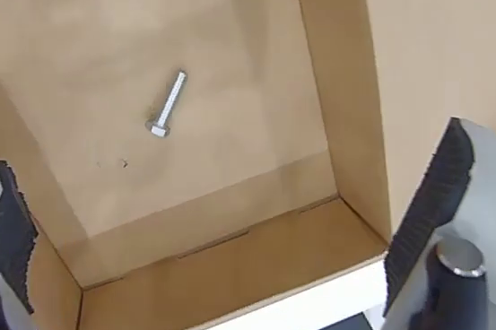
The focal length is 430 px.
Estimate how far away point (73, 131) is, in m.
0.259
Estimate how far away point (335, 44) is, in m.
0.233
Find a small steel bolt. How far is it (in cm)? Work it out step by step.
Position in the image: (156, 125)
Edge pixels: (153, 134), (183, 86)
Apparent size = √((183 − 153)² + (134 − 86)²) = 57 px
Real size ≈ 3.4 cm
Depth = focal length × real size ÷ apparent size = 430 × 3.4 ÷ 57 = 25.6 cm
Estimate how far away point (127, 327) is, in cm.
27.4
